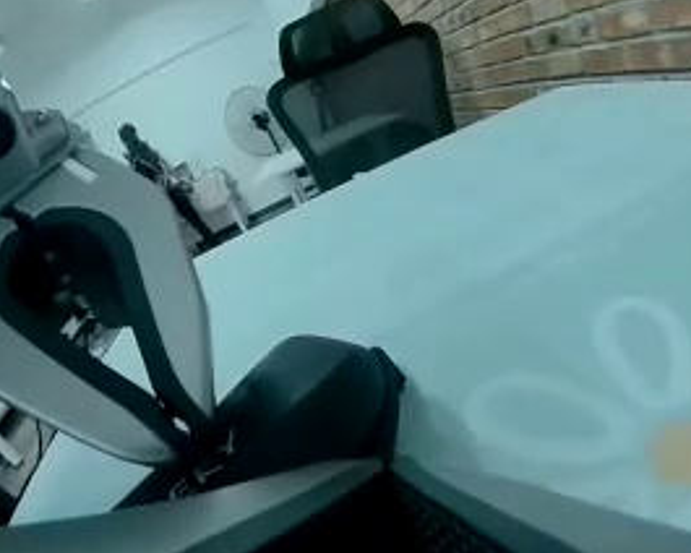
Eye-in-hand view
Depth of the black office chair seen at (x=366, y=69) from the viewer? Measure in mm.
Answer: 1006 mm
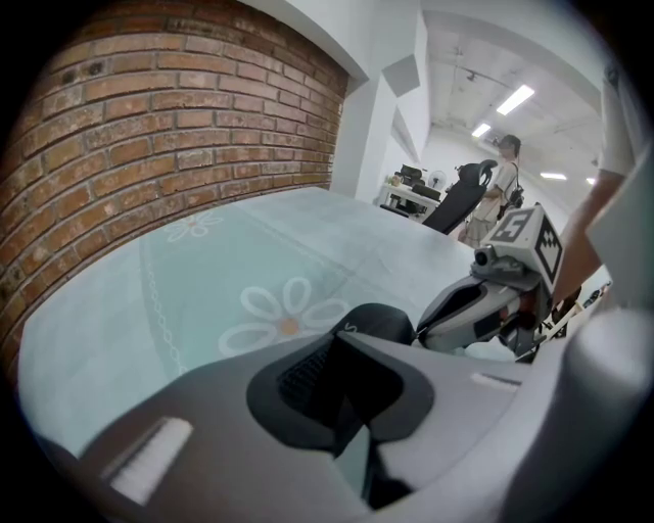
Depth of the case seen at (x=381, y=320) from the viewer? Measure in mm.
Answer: 134 mm
